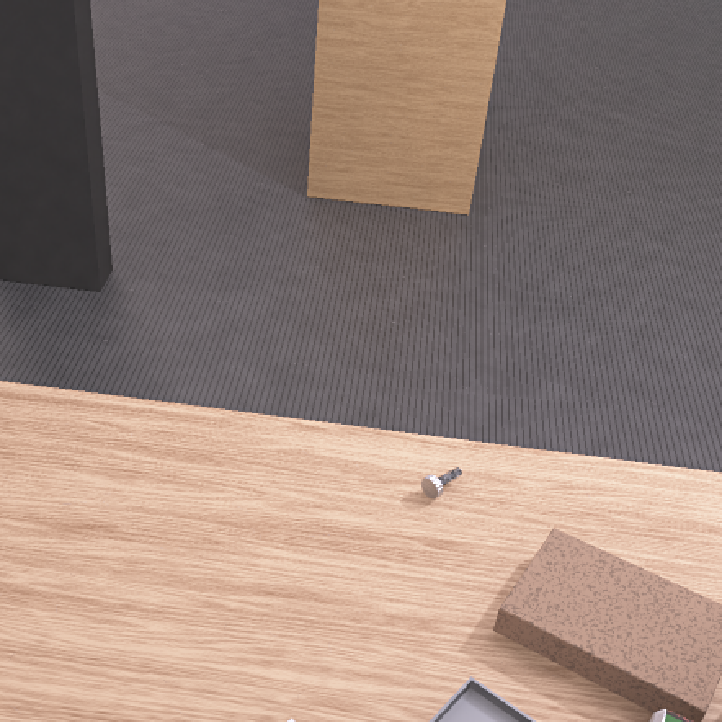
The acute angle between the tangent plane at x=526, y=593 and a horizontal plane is 0 deg.
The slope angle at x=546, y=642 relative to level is 89 deg.
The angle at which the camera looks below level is 35 deg.
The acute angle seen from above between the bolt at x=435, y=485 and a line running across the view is 43 deg.
